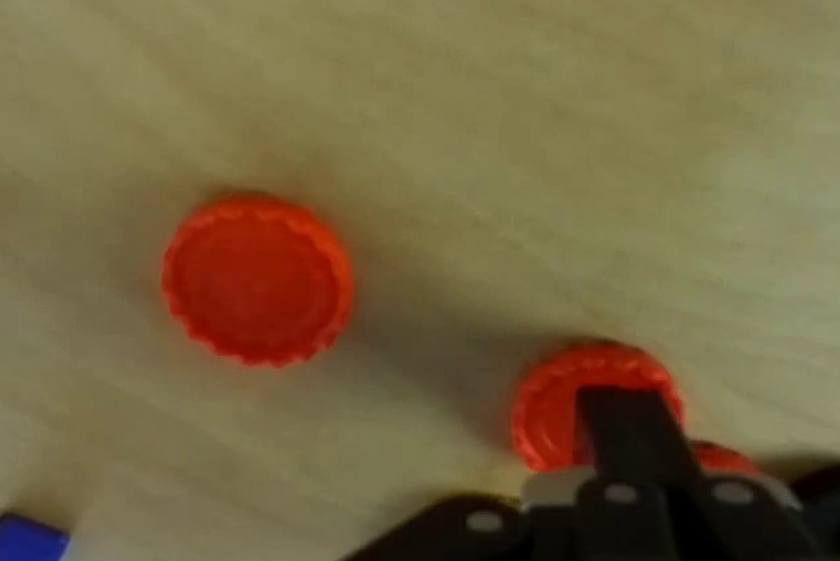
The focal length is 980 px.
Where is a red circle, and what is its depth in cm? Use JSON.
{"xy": [258, 283], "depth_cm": 16.2}
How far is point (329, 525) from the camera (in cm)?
20.5
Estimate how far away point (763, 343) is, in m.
0.174
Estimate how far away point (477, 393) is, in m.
0.183
